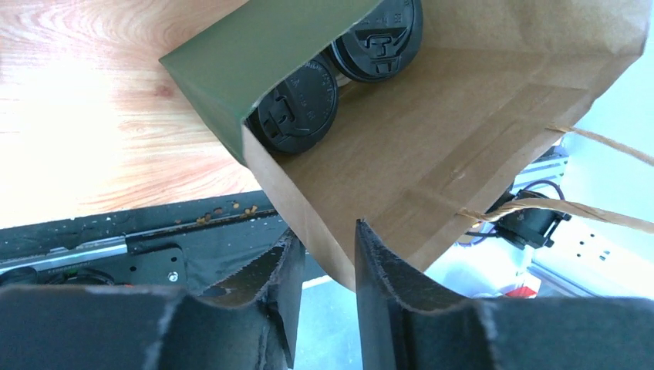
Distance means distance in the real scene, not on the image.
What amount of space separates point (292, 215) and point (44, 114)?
27.3 centimetres

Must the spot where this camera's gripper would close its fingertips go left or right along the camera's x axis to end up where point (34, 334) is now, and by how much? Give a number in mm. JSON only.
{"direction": "left", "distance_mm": 27}

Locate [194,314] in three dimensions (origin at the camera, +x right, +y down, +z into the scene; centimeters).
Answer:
(-1.4, 1.3, 3.5)

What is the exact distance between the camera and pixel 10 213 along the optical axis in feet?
0.943

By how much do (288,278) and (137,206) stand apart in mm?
313

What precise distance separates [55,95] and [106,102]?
3.6 cm

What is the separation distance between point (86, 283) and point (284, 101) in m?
0.261

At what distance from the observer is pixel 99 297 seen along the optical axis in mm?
34

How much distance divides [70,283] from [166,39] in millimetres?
246

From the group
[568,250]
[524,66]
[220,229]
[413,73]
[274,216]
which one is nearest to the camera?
[524,66]

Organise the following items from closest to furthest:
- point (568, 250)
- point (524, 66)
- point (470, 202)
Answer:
point (470, 202), point (524, 66), point (568, 250)

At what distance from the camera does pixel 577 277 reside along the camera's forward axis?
75.9 cm

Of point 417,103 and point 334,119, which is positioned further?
point 334,119

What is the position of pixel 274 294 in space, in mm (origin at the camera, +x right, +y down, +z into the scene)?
(-12, 23, 71)

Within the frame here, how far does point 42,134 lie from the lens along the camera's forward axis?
10.98 inches

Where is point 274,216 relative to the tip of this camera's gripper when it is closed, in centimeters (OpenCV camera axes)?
(-7.3, 1.9, 27.4)

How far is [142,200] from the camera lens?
1.110ft

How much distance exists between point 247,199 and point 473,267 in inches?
21.09

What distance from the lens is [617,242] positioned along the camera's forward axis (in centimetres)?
68.6

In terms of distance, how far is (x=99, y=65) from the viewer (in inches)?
11.08

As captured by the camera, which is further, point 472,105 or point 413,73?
point 413,73

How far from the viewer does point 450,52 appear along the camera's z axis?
0.285m

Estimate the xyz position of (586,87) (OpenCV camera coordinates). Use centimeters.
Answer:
(15.2, -6.0, 19.7)

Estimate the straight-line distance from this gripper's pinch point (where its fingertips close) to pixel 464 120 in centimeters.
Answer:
13.6

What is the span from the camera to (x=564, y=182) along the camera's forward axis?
2.543 ft

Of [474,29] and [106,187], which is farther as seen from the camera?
[106,187]

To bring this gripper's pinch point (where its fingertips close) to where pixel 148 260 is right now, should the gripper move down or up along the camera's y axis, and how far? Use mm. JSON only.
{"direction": "down", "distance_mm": 61}
